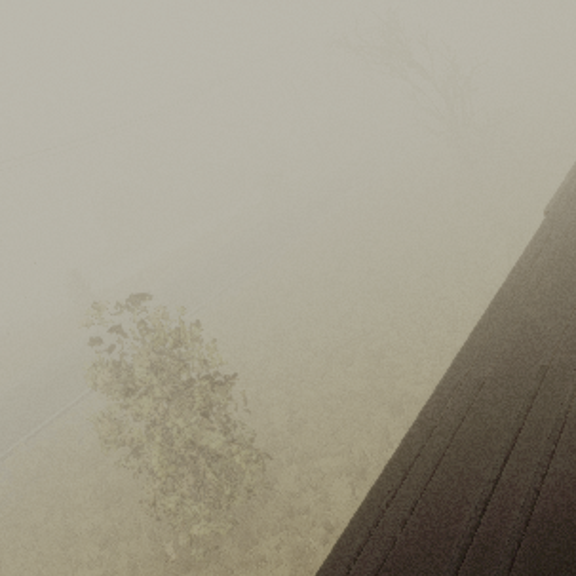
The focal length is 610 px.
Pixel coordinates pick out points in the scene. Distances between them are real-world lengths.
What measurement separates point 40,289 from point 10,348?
2371 centimetres

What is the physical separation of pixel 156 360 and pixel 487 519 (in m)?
9.23

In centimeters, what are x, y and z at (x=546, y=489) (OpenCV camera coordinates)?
(161, 129, 435)

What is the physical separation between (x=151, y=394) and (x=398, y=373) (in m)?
7.93

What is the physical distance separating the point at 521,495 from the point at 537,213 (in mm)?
22607

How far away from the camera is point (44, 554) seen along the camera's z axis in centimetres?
1514

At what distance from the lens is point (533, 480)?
14.5ft

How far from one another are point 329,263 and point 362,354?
10.9 m

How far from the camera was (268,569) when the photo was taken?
12058 millimetres

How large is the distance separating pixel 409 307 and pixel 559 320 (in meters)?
15.2

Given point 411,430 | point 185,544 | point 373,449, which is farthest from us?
point 373,449

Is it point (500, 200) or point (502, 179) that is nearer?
point (500, 200)

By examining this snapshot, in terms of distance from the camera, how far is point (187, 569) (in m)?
13.6

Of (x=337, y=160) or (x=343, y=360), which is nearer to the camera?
(x=343, y=360)

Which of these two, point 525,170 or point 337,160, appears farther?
point 337,160

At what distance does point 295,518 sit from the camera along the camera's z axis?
42.4ft

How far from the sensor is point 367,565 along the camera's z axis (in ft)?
14.5

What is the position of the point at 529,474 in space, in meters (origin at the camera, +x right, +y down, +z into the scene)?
(1.58, 1.25, 4.54)

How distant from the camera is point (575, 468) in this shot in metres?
4.44

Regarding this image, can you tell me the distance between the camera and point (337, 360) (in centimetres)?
2049

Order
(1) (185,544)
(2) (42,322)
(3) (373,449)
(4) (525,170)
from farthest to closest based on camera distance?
(2) (42,322)
(4) (525,170)
(3) (373,449)
(1) (185,544)
